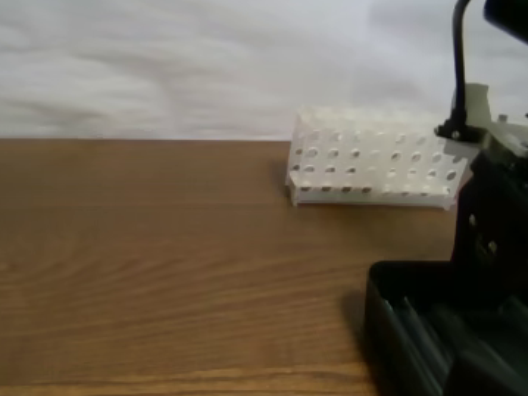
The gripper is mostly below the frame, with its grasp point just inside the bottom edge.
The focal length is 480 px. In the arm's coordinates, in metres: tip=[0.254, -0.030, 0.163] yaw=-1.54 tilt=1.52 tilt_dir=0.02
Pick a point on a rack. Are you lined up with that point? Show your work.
Rack: at (374, 159)
Spot straight below the gripper: below the picture
Offset right in the picture: about 0.166 m
Offset up in the picture: about 0.383 m
Picture right, in the arm's axes = (cos(yaw), sin(yaw)) = (cos(-1.54), sin(-1.54)) = (0.031, -1.000)
Picture up, in the arm's axes = (-sin(yaw), cos(yaw)) = (1.000, 0.031)
Move = offset right * picture right + offset up * picture up = 0.166 * (0.031, -1.000) + 0.383 * (1.000, 0.031) = (0.388, -0.154) m
Target = tip + move = (0.254, -0.030) + (0.388, -0.154) = (0.642, -0.184) m
Length of the move = sqrt(0.388^2 + (-0.154)^2) = 0.417 m
Lined up (within 0.02 m)? 0.417 >= 0.02, so no
